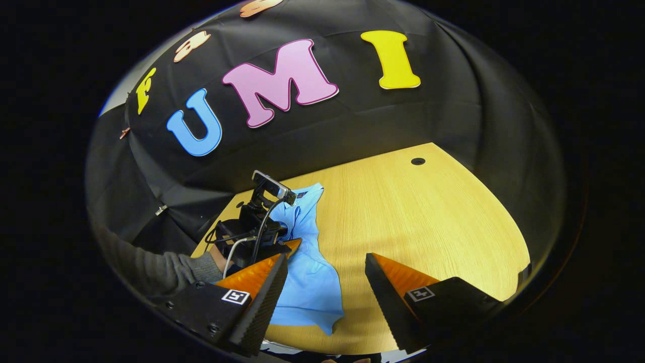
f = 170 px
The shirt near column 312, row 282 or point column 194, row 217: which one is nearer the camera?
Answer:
shirt near column 312, row 282
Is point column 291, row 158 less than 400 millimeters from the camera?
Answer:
no
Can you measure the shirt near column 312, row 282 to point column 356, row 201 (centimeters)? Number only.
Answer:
27.4
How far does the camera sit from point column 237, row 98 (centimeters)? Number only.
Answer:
45.7
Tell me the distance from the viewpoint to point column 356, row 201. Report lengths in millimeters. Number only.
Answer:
455
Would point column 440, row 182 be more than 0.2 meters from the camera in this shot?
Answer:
yes
